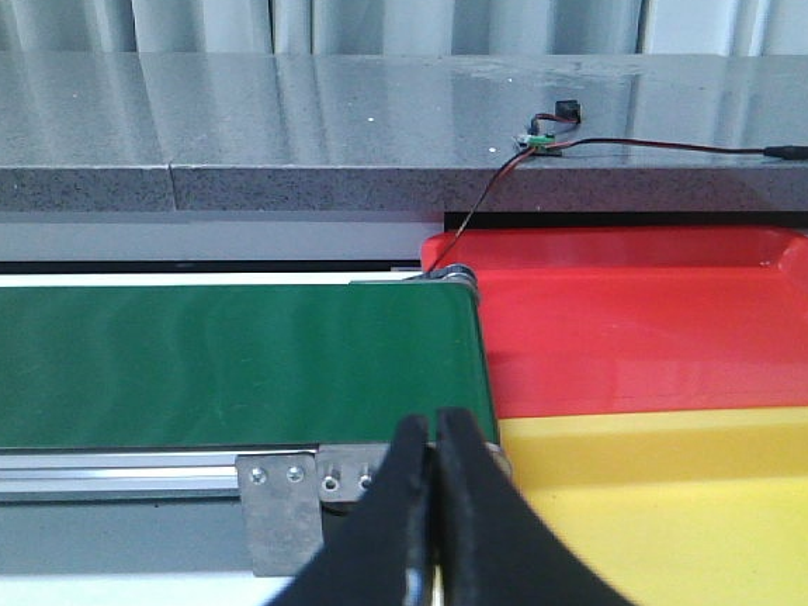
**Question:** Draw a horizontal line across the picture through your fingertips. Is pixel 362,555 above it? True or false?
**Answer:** false

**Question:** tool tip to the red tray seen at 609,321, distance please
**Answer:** 16.7 inches

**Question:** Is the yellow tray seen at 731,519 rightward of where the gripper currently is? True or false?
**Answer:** true

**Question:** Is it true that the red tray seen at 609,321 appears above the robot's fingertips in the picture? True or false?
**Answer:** true

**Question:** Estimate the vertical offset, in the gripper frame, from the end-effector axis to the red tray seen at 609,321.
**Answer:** 5.6 inches down

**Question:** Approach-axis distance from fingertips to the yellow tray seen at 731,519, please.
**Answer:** 7.2 inches

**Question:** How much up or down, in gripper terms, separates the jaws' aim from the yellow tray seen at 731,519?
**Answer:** 6.3 inches down

